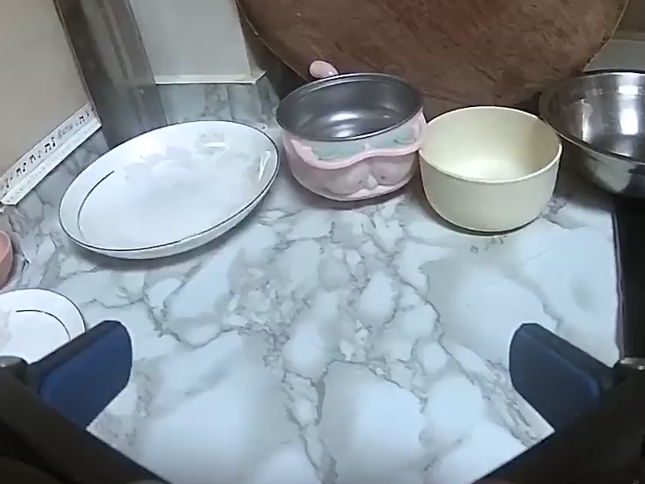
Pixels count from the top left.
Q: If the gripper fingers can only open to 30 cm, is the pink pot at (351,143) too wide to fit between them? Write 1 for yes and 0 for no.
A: 0
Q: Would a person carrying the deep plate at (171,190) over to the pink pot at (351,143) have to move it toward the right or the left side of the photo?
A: right
